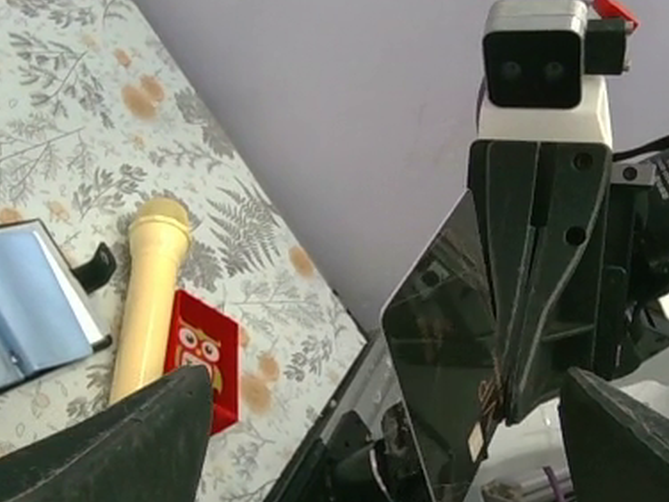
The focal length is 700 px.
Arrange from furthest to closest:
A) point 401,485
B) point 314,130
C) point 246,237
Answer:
1. point 314,130
2. point 246,237
3. point 401,485

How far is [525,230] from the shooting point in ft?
0.90

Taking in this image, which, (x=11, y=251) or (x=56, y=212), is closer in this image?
(x=11, y=251)

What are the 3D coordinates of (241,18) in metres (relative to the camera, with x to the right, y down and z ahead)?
(-0.103, -0.260, 0.811)

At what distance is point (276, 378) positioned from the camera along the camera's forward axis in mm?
658

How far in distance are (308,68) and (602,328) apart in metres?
0.59

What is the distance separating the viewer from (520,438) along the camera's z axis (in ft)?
1.84

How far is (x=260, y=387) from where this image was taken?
0.63m

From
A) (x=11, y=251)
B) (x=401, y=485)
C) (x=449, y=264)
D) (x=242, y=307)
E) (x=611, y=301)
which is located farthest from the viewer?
(x=242, y=307)

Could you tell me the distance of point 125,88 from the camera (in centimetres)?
69.8

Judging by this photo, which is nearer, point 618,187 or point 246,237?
point 618,187

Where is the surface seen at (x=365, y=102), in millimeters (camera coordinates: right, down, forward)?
(36, -167, 798)

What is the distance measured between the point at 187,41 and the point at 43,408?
517 millimetres

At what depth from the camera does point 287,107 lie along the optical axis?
32.55 inches

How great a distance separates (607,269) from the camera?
11.30 inches

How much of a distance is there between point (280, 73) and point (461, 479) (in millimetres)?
682

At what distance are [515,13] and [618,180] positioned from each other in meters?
0.08

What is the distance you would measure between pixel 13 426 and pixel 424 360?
13.26 inches

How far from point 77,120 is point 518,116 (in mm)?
431

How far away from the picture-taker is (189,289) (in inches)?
24.47

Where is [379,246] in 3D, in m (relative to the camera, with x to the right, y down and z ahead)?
(0.056, -0.005, 0.849)

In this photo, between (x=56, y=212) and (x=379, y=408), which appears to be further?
(x=379, y=408)

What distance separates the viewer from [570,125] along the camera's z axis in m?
0.30
